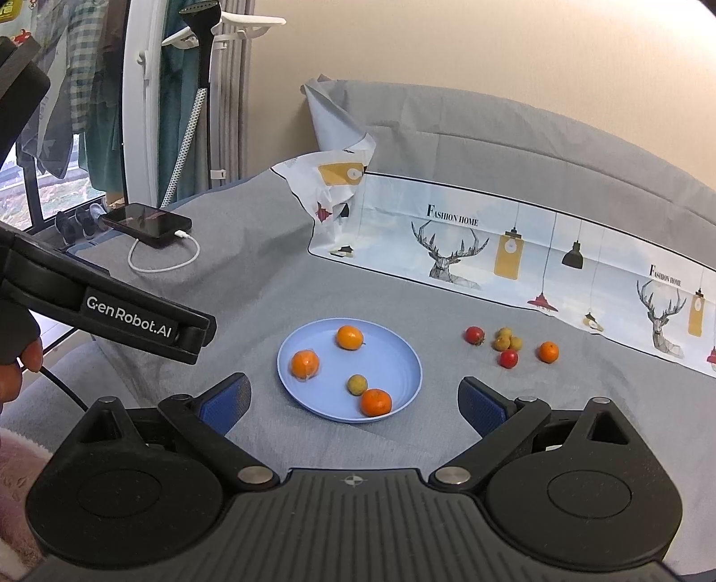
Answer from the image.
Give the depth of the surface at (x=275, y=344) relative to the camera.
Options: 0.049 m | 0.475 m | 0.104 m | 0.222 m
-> 0.475 m
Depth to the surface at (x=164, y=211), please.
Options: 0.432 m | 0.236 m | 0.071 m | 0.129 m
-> 0.432 m
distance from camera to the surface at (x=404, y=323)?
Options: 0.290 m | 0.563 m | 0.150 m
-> 0.563 m
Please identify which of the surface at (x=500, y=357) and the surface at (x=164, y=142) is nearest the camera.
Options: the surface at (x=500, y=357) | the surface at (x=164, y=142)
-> the surface at (x=500, y=357)
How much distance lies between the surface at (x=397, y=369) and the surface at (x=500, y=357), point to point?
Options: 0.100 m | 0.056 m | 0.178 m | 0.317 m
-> 0.178 m
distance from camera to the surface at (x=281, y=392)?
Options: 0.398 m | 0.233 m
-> 0.398 m
